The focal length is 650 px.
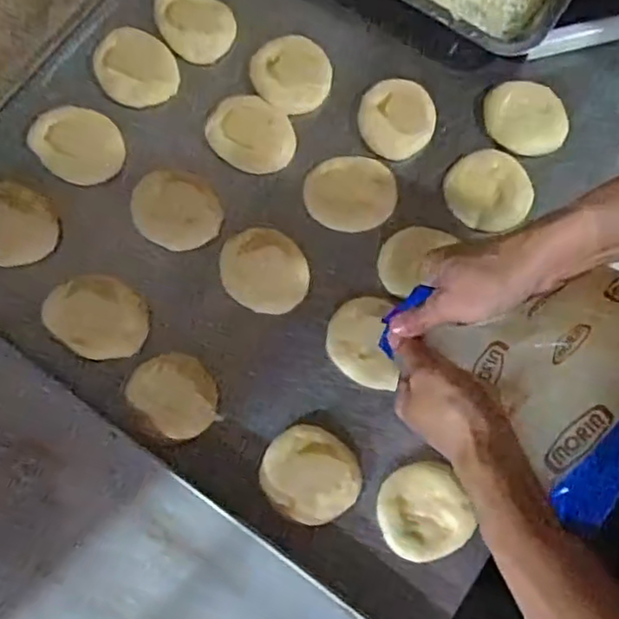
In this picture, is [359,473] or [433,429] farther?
[359,473]

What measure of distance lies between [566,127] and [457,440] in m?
0.330

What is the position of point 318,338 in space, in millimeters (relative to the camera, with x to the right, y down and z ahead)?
(8, 25, 556)

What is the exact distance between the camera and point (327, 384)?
542 mm

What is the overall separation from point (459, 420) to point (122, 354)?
275 millimetres

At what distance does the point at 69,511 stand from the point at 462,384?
1.028ft

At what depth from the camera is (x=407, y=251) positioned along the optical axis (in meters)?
0.552

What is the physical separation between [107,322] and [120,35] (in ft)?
0.884

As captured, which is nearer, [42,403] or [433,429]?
[433,429]

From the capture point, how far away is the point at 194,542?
0.505 m

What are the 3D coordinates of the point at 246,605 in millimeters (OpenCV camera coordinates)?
(-48, 225, 495)

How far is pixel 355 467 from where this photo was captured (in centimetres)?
51.4

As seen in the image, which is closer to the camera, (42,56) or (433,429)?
(433,429)

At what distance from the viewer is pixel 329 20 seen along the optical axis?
0.633m

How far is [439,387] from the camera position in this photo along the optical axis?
0.438 meters

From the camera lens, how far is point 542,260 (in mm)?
410

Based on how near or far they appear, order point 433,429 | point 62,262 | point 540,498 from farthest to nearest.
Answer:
point 62,262
point 433,429
point 540,498

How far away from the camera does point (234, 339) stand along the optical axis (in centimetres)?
55.0

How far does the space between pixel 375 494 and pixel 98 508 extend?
216 millimetres

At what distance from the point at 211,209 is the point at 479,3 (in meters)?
0.318

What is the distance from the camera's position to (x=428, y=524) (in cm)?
50.4

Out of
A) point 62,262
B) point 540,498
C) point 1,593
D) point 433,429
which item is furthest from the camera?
point 62,262

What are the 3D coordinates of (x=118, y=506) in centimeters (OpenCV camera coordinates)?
(-14.9, 15.3, 50.7)
